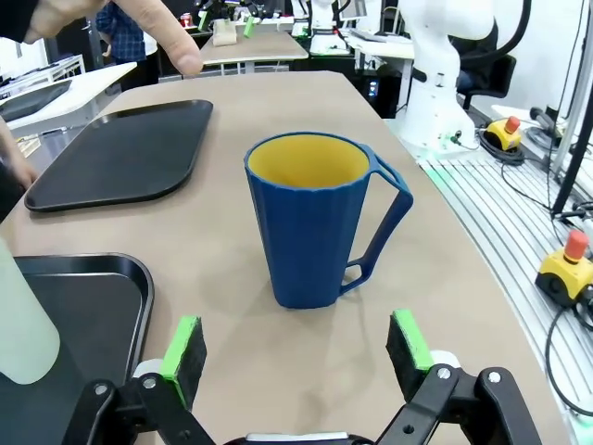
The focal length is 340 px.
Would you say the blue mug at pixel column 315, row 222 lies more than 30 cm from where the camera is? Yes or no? no
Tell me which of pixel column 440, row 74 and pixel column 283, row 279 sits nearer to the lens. That would be pixel column 283, row 279.
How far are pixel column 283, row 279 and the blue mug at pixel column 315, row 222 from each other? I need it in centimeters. Close to 6.3 cm.
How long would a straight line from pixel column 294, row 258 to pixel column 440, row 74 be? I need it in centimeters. Best guess: 65.4 cm.
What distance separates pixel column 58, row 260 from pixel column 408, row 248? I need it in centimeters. Somewhere around 34.8 cm.
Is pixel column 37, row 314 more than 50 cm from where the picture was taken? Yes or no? no
